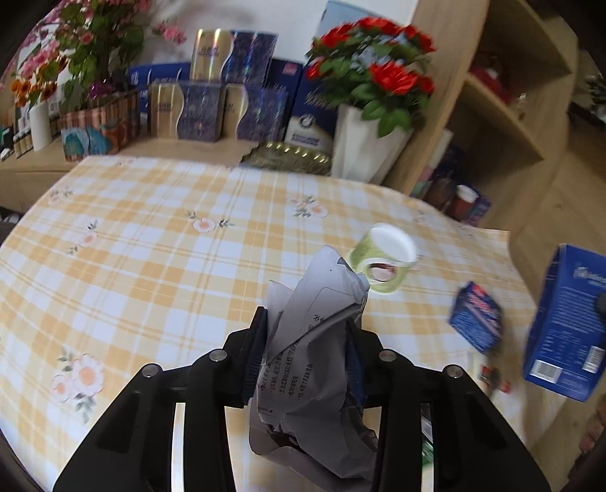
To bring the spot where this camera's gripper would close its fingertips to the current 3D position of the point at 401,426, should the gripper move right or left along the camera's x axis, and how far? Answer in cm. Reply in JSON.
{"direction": "right", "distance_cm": 2.7}

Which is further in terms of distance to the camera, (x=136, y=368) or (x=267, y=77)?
(x=267, y=77)

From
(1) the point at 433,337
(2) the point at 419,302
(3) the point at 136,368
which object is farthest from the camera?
(2) the point at 419,302

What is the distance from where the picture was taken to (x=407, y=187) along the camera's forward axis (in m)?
0.472

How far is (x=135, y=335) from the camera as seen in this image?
0.158 m

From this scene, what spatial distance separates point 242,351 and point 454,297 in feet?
1.156

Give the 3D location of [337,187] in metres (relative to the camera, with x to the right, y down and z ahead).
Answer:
(0.072, -0.127, 0.446)

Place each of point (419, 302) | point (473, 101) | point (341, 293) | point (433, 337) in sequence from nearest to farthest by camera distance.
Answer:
point (341, 293)
point (433, 337)
point (419, 302)
point (473, 101)

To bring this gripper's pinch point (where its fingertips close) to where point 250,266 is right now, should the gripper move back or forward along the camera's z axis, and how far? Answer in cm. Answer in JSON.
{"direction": "forward", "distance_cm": 12.3}

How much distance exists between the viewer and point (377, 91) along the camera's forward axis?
32.5 cm

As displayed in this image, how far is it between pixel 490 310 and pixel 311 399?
0.318 m

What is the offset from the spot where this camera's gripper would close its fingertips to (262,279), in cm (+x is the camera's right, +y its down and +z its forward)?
(-4.1, -0.5, 11.4)

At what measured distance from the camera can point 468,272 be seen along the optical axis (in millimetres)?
371

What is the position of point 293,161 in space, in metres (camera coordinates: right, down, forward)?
(-0.020, -0.228, 0.559)

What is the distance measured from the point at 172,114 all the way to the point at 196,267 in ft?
1.692

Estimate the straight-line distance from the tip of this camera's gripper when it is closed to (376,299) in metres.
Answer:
0.165

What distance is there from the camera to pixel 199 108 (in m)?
0.475

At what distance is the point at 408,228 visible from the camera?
419 millimetres

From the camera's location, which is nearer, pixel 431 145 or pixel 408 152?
pixel 431 145

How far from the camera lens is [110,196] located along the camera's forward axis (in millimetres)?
267

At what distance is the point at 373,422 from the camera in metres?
0.158

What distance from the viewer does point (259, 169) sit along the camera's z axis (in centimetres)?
42.0

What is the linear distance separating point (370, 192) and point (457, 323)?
0.311 metres

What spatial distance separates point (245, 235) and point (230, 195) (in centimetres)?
9.6

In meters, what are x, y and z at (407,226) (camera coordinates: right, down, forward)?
(0.208, -0.050, 0.422)

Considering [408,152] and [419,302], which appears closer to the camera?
[419,302]

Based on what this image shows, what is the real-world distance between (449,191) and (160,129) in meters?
0.844
